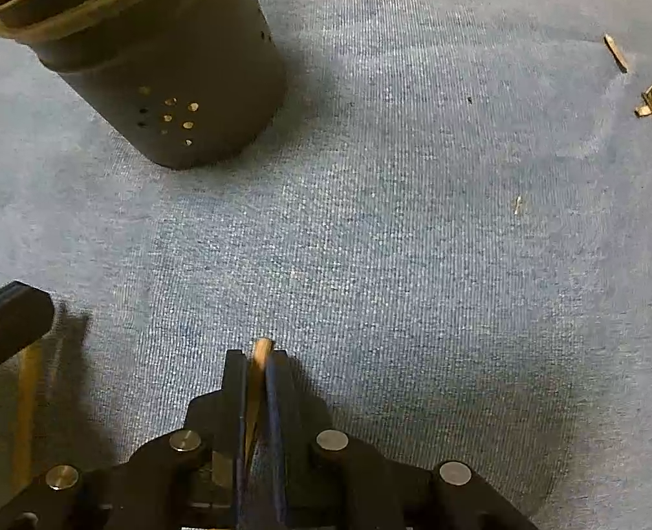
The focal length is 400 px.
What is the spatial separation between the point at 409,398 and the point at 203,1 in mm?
131

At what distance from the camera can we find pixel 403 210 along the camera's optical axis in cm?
13.3

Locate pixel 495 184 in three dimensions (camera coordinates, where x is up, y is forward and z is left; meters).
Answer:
(0.028, 0.131, -0.061)

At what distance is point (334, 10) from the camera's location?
0.532ft

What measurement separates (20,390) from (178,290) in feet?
0.312

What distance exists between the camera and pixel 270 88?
0.458 feet

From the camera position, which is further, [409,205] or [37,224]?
[37,224]

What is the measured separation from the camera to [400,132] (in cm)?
14.0

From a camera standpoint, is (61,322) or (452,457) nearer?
(452,457)

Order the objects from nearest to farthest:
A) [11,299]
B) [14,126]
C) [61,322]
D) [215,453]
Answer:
[215,453] → [11,299] → [61,322] → [14,126]

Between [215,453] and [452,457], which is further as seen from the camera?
[452,457]

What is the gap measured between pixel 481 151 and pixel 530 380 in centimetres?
8.0

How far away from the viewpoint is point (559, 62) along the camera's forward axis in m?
0.140

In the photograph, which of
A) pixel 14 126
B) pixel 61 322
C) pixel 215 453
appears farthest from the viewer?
pixel 14 126

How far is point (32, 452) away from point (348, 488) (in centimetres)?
14.9

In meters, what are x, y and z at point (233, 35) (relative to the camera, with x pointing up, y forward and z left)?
(0.072, 0.107, 0.026)

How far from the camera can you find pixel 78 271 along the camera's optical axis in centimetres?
14.4

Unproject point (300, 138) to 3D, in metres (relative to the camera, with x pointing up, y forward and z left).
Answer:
(0.048, 0.146, 0.009)

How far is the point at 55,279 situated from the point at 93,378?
0.166 ft

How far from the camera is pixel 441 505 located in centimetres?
6.7

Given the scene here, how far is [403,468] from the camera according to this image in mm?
81

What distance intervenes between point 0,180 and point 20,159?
0.019 metres

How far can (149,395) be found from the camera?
0.127 metres
